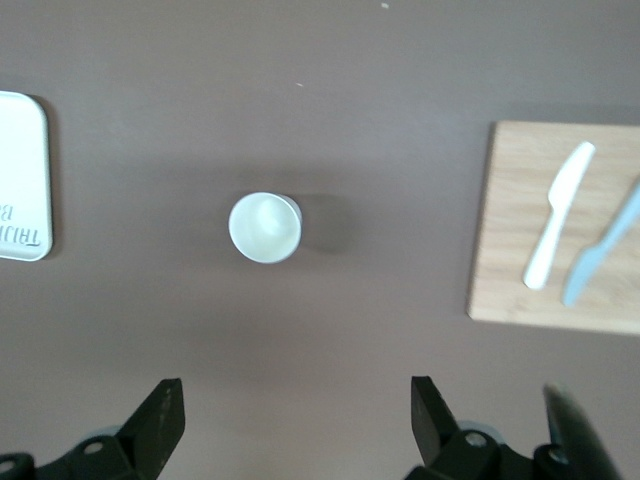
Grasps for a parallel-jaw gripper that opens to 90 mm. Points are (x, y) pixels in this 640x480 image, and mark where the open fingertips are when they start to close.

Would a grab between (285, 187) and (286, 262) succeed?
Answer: Yes

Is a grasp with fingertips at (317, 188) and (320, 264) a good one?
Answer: No

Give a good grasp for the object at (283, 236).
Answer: [[249, 191], [294, 252]]

